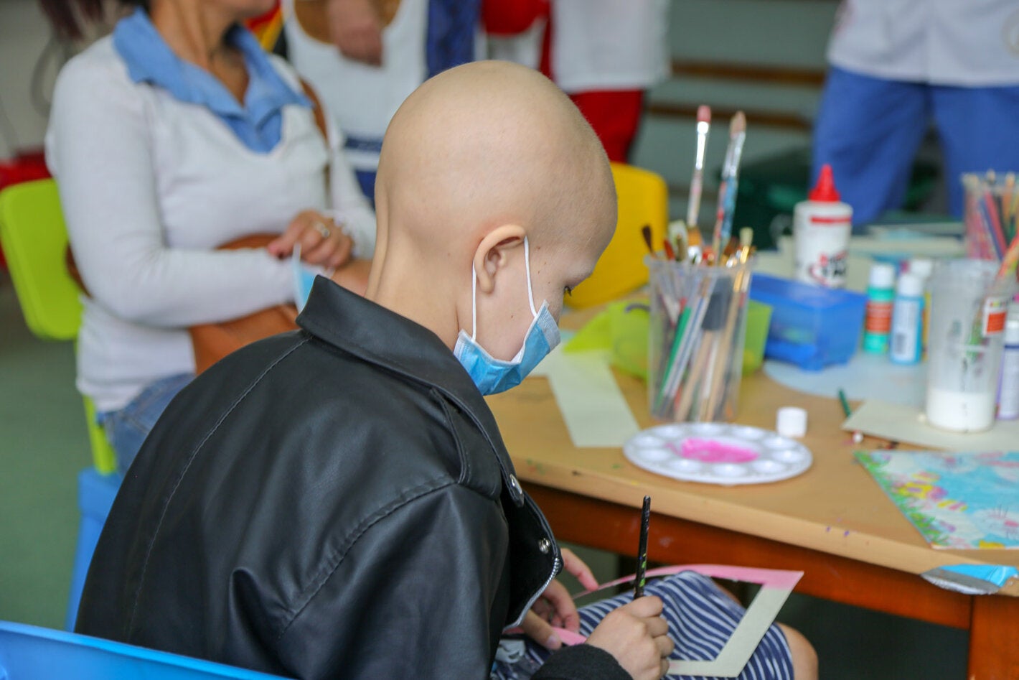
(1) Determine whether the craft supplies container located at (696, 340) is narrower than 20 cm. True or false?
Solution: true
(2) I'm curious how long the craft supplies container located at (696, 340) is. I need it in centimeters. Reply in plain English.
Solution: The estimated length of the craft supplies container located at (696, 340) is 14 cm.
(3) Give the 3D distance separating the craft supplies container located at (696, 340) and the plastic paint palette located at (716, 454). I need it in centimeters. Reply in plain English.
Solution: distance from the craft supplies container located at (696, 340) to the plastic paint palette located at (716, 454) is roughly 12 cm
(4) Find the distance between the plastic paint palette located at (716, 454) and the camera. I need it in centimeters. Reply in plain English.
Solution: The z-distance from the camera to the plastic paint palette located at (716, 454) is 144 cm.
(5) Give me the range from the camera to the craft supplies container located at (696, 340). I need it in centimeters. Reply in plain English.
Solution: From where the picture was taken, the craft supplies container located at (696, 340) is about 150 cm away.
